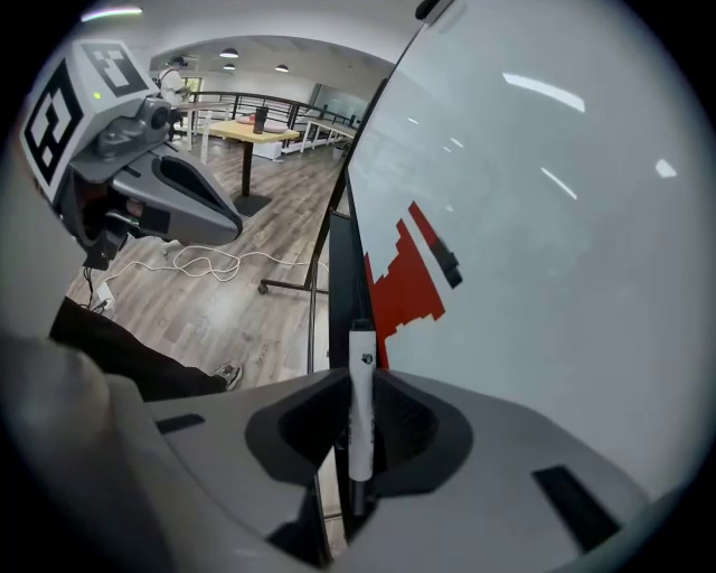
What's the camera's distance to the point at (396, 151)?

Depth: 20.2 centimetres.

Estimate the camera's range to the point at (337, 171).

The point at (337, 171) sits about 274.5 centimetres away.

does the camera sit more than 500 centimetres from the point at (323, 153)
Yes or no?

No.

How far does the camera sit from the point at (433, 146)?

13.1 centimetres or so.

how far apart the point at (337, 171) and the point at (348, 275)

Roughly 329.3 centimetres.

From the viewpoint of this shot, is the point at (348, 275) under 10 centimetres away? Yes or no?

No.

